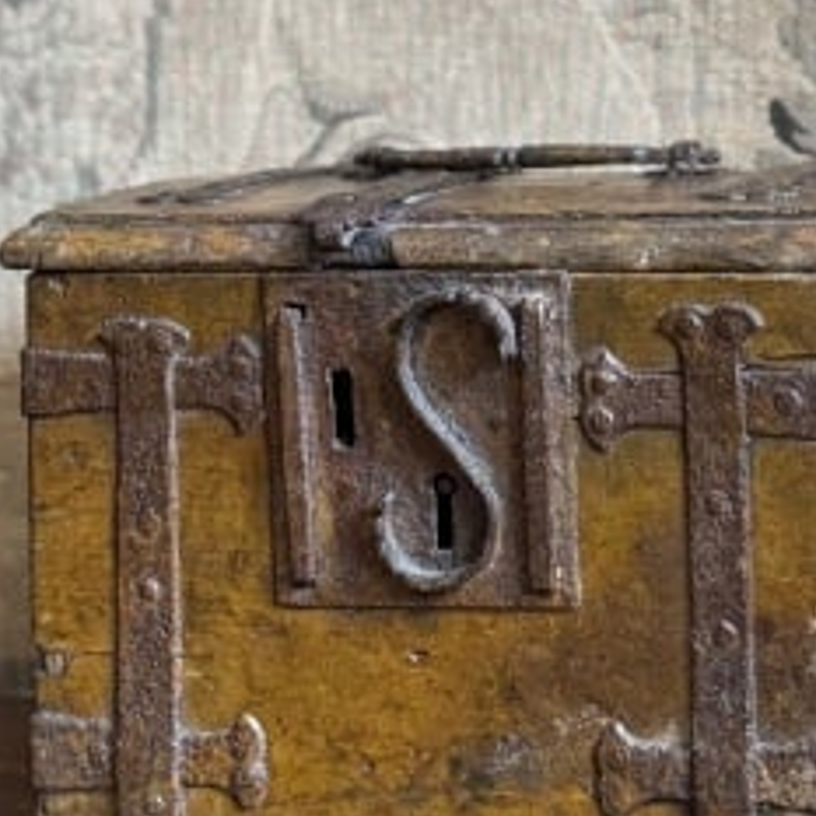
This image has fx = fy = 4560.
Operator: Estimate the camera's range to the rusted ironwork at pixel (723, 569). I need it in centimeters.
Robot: 159.6 centimeters from the camera.
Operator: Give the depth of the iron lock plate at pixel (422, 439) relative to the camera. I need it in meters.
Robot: 1.614 meters or so.
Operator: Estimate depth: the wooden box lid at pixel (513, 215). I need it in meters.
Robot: I'd estimate 1.621 meters.
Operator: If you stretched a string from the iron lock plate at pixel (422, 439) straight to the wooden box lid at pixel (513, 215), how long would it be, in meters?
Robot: Roughly 0.086 meters in a straight line.
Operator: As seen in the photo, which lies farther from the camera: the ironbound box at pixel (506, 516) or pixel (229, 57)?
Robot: Looks like pixel (229, 57).
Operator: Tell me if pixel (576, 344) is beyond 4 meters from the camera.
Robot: No
